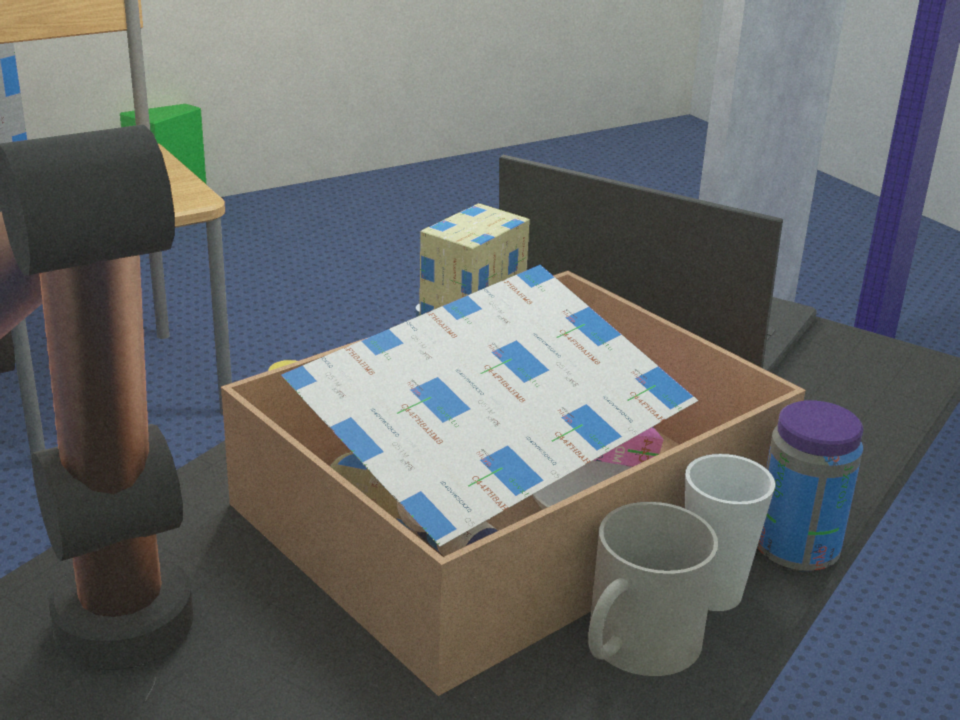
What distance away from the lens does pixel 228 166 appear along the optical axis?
359.4 cm

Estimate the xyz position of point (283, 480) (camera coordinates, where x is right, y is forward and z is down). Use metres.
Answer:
(-0.159, 1.018, 0.097)

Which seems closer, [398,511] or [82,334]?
[82,334]

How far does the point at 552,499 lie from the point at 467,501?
0.544ft

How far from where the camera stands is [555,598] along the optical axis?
0.968 meters

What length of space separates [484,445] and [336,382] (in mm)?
135

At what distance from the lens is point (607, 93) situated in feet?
13.849

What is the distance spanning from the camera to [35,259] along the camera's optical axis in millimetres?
728

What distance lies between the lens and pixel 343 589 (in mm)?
990

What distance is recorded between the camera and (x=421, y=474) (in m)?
0.991

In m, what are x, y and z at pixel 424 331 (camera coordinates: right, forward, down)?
(-0.049, 1.113, -0.025)

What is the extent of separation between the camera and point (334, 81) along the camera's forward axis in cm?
365.8

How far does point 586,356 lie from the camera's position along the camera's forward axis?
112.7 cm

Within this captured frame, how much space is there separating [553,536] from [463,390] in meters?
0.184

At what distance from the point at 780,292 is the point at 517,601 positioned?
1.935 meters

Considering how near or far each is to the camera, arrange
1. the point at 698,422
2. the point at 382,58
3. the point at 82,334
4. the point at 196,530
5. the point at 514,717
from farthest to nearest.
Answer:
the point at 382,58 > the point at 698,422 > the point at 196,530 > the point at 514,717 > the point at 82,334

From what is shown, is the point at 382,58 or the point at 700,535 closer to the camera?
the point at 700,535
